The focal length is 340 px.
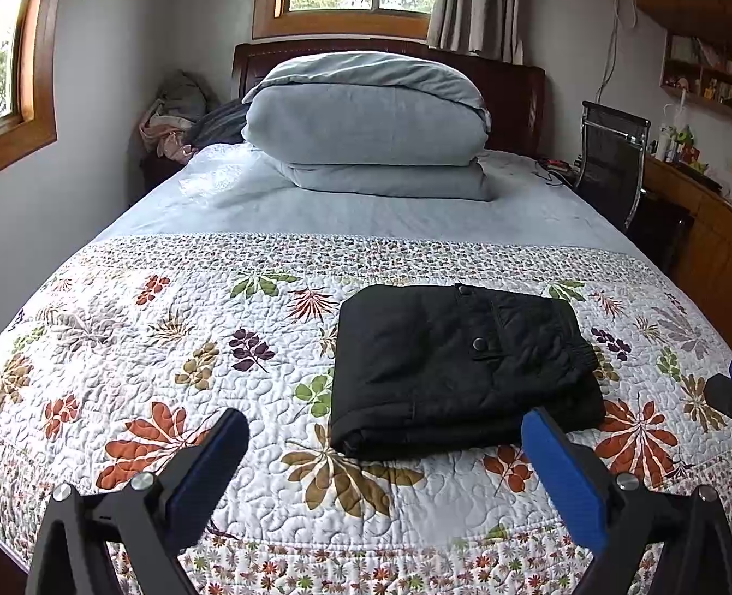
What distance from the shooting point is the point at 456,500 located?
0.943 ft

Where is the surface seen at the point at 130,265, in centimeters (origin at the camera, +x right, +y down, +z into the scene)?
(-53.3, -8.1, 62.0)

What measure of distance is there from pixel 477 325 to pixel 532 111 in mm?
1919

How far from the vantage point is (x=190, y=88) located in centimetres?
156.9

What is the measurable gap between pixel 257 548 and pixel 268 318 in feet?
1.162

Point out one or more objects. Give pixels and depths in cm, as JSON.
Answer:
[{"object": "black pants", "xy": [459, 364], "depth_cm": 36.9}, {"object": "floral quilt", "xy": [165, 355], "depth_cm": 43.0}]

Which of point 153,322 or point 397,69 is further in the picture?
point 397,69

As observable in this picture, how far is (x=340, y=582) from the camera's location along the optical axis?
0.216m

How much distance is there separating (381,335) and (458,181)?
29.77 inches

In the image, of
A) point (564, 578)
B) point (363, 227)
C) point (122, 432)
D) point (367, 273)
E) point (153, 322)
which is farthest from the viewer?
point (363, 227)

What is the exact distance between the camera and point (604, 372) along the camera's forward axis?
1.381 feet

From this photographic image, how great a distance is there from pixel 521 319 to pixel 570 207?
950mm

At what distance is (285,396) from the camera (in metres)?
0.397

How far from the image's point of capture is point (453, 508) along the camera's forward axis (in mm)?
280

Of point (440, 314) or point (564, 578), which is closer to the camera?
point (564, 578)

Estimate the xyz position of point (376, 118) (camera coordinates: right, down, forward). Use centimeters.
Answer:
(2.4, -50.5, 84.7)

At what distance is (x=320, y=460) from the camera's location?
0.323 m

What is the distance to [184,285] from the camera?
0.576m
